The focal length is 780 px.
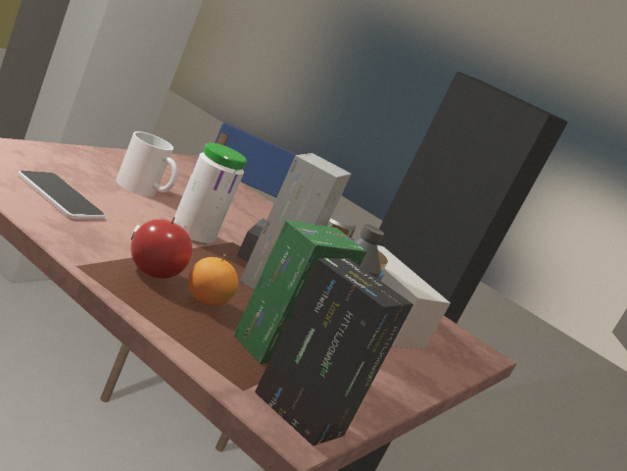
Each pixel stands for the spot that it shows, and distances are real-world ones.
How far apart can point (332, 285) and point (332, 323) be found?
0.130 feet

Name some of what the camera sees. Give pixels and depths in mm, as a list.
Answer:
- mug [147,165]: 1285 mm
- jar [210,192]: 1178 mm
- phone [61,195]: 1129 mm
- box [332,349]: 811 mm

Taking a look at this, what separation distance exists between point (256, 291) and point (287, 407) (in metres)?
0.167

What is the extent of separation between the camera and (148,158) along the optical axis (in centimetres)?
128.1

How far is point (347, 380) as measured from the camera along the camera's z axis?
31.49 inches

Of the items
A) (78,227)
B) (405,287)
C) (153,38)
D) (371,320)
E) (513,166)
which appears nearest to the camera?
(371,320)

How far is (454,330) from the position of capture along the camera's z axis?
1365mm

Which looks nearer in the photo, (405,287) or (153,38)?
(405,287)

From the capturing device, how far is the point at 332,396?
810 mm

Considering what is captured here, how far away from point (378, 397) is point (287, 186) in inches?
12.47

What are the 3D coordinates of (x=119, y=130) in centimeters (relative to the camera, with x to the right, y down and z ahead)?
(-69.3, -37.2, 275.2)

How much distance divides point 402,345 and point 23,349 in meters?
1.602

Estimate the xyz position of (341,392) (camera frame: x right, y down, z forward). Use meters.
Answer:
(0.029, 0.161, 0.804)

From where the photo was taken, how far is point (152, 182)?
4.277ft

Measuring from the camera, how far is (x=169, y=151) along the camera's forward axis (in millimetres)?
1300

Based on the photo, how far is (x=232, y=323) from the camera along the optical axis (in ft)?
3.310

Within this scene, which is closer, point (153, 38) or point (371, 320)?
point (371, 320)

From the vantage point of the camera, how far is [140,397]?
7.980 feet
